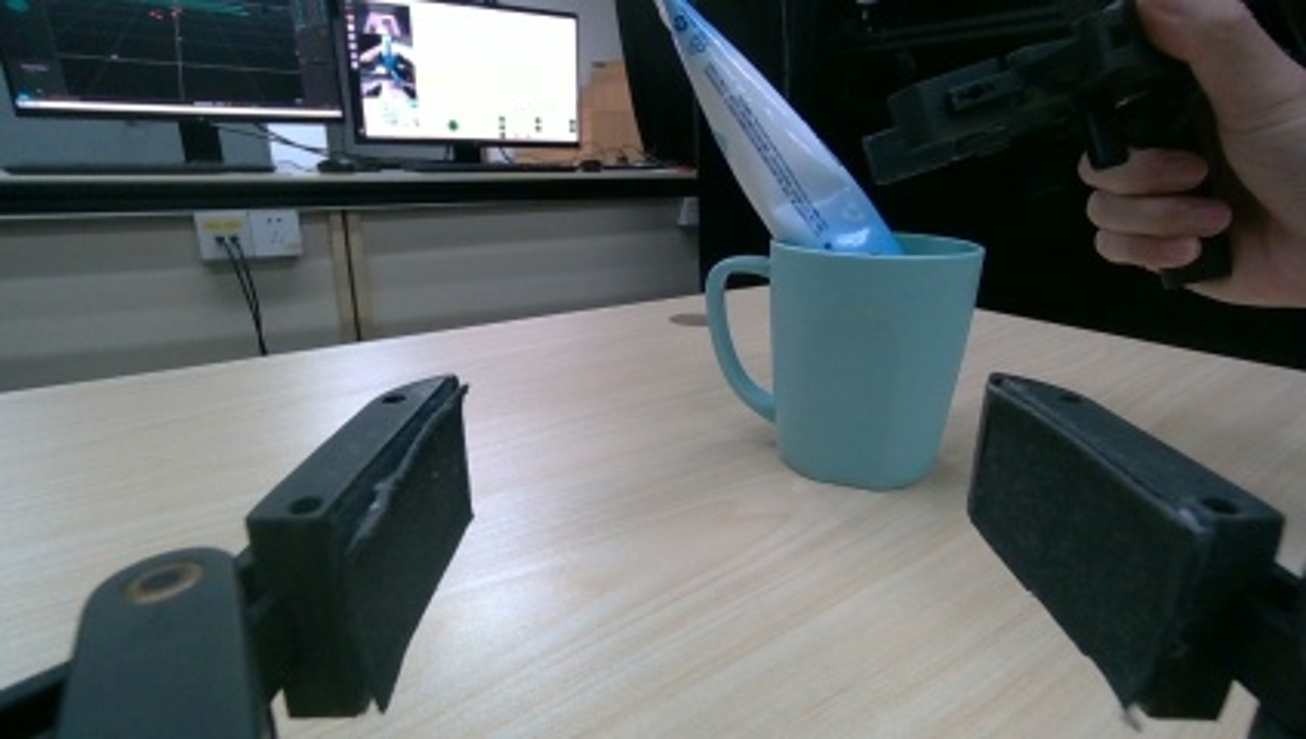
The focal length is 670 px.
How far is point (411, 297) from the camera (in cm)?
147.4
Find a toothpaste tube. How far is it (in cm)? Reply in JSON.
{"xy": [808, 201], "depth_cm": 29.4}
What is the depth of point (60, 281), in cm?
109.5
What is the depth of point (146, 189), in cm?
102.7
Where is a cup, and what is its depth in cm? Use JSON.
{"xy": [873, 312], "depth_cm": 25.9}
